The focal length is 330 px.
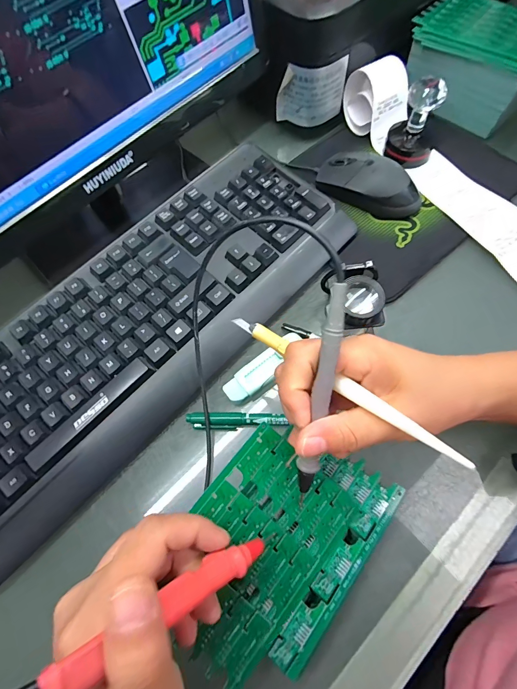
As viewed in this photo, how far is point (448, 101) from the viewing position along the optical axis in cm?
39.5

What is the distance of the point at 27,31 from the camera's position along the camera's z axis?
22.1 centimetres

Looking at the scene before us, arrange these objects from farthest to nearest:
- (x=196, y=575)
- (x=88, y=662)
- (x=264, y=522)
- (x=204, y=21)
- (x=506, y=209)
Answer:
(x=506, y=209)
(x=204, y=21)
(x=264, y=522)
(x=196, y=575)
(x=88, y=662)

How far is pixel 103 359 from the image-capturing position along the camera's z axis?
0.900ft

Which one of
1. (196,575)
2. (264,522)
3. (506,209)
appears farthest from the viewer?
(506,209)

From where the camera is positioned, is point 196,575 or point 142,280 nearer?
point 196,575

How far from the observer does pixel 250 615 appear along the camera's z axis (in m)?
0.195

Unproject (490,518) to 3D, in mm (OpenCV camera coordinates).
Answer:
(173, 129, 243)

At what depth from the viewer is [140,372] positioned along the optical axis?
27.4 cm

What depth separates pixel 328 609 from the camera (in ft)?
0.654

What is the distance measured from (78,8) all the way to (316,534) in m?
0.399

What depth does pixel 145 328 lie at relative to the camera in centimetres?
28.4

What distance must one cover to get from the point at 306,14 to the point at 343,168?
0.140 metres

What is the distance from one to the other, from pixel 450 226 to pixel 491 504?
26.6cm

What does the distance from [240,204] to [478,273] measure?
246 millimetres

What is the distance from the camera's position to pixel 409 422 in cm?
16.9

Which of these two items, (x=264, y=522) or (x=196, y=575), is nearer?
(x=196, y=575)

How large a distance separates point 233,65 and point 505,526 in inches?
18.82

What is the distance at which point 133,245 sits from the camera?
12.19 inches

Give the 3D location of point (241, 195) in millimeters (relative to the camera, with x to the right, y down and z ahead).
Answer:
(-18, -151, 330)

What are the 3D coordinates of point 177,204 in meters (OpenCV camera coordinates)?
(-0.081, -0.140, 0.326)

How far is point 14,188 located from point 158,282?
131 millimetres

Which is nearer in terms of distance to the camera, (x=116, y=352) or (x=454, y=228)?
(x=116, y=352)
